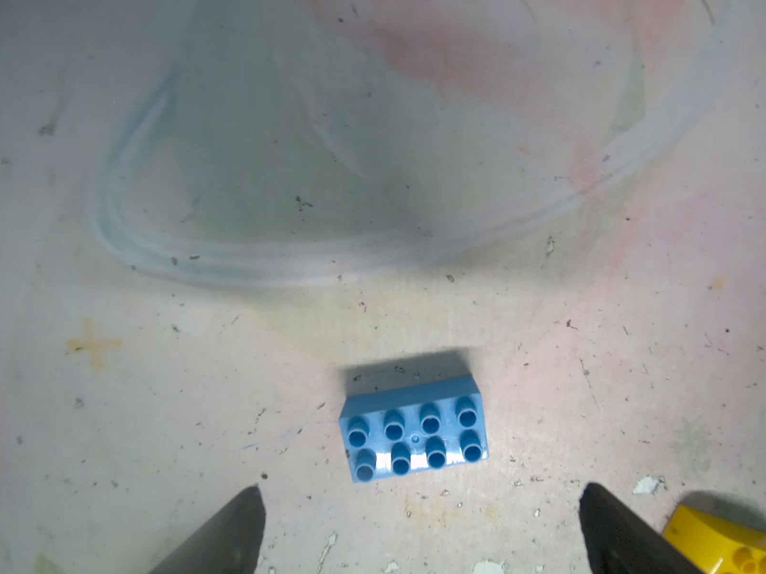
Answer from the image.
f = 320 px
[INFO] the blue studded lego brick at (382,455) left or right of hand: left
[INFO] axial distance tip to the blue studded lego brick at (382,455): 4.1 centimeters
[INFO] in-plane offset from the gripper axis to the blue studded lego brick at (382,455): left 1.8 centimeters / down 3.5 centimeters
